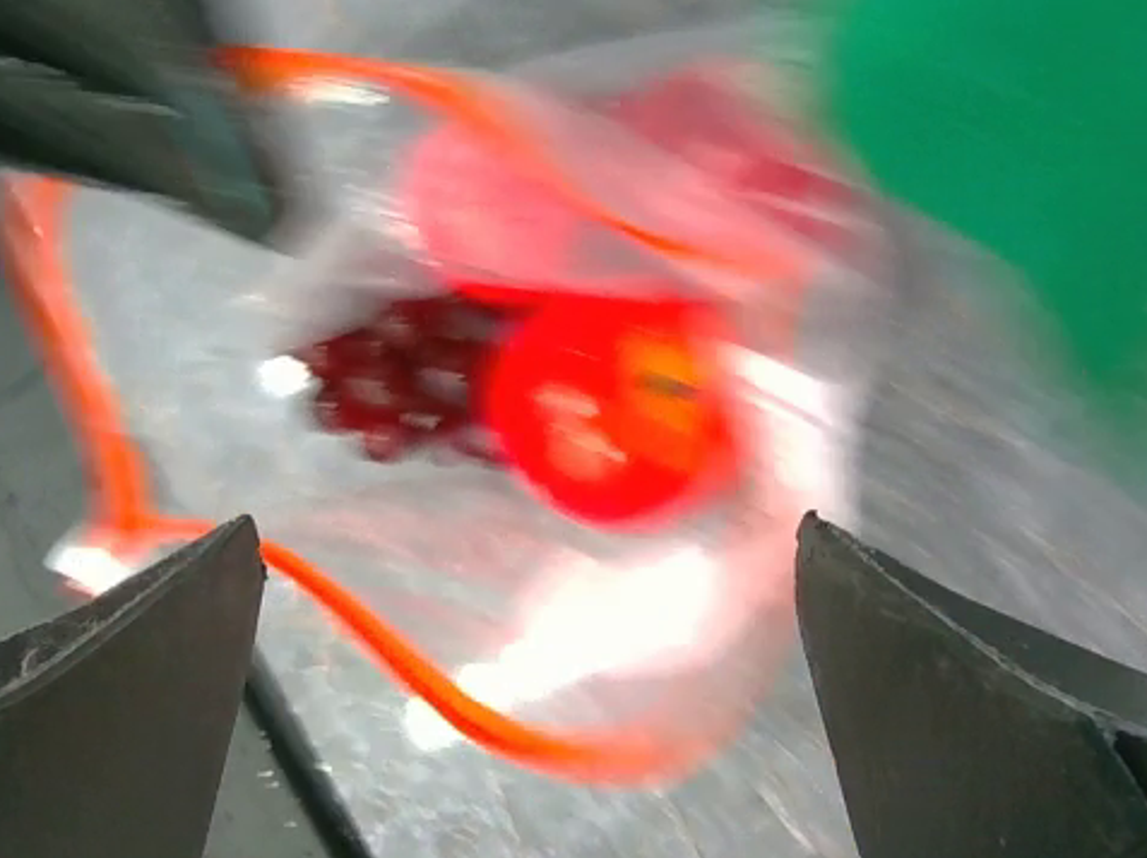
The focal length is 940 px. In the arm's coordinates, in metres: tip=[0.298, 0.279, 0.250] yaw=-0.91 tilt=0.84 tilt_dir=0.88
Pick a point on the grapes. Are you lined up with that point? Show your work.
Grapes: at (388, 378)
Where the gripper would land if it went straight down: (635, 462)
Gap right in the picture: about -0.087 m
Gap up in the picture: about 0.025 m
Picture right, in the arm's axes = (cos(yaw), sin(yaw)) = (cos(-0.91), sin(-0.91)) = (0.614, -0.790)
Picture up, in the arm's axes = (-sin(yaw), cos(yaw)) = (0.790, 0.614)
Move = gap right * picture right + gap up * picture up = -0.087 * (0.614, -0.790) + 0.025 * (0.790, 0.614) = (-0.034, 0.084) m
Goal = tip + move = (0.298, 0.279) + (-0.034, 0.084) = (0.264, 0.363) m
Distance to move = sqrt((-0.034)^2 + 0.084^2) = 0.091 m
Lined up (within 0.02 m)? 0.091 >= 0.02, so no
